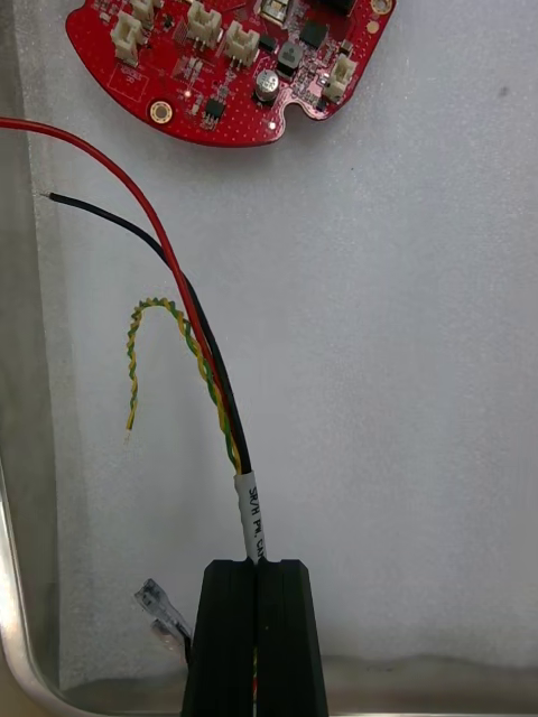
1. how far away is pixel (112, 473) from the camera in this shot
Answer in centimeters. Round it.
17 centimeters
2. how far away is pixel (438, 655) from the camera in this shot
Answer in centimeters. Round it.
18 centimeters
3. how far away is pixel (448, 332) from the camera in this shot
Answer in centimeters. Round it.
15 centimeters
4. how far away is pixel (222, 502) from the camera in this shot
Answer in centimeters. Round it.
17 centimeters
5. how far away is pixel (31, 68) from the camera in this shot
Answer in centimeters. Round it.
13 centimeters
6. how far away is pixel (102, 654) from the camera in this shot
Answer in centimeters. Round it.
18 centimeters
